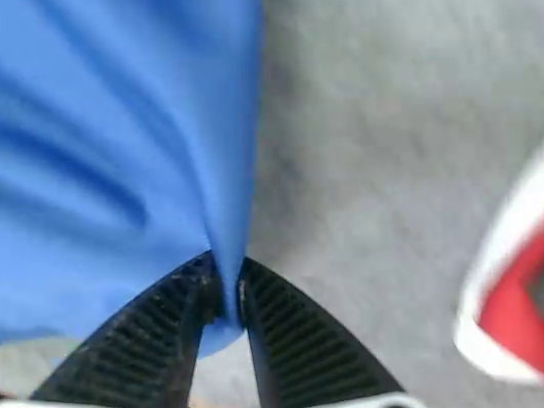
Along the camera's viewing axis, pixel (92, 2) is 5 inches out.
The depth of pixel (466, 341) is 7 inches.
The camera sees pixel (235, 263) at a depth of 5 inches.
